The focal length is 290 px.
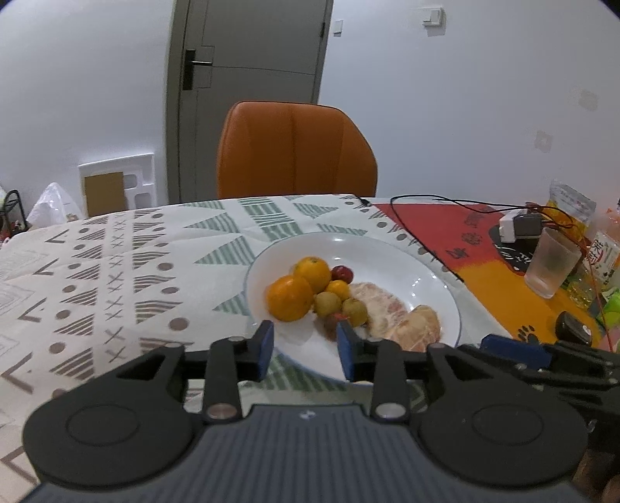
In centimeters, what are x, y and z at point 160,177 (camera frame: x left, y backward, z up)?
(82.1, -142.1, 45.7)

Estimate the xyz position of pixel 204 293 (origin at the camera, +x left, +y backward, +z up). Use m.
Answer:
(0.102, -0.273, -0.035)

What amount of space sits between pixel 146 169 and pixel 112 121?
352 mm

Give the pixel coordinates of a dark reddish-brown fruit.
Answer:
(331,324)

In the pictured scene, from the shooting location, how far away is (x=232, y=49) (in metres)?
1.20

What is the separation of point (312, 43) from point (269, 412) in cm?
182.0

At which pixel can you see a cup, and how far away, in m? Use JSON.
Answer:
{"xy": [552, 267], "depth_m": 0.342}

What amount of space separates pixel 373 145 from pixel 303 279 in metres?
1.15

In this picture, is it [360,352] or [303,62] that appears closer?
[360,352]

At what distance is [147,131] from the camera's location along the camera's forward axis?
1.26 meters

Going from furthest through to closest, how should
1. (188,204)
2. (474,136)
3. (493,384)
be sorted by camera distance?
(474,136) → (188,204) → (493,384)

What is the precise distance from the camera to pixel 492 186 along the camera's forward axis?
744mm

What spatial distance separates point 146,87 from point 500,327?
1664 mm

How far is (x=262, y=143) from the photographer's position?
0.67 meters

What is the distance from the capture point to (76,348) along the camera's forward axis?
0.602ft

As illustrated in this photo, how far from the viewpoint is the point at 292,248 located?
0.31 m

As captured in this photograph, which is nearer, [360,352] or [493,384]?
[493,384]

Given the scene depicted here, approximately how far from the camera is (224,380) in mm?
73

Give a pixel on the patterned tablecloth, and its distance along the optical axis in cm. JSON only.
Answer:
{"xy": [116, 271], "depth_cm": 28.0}

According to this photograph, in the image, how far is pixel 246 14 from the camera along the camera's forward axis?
3.614ft
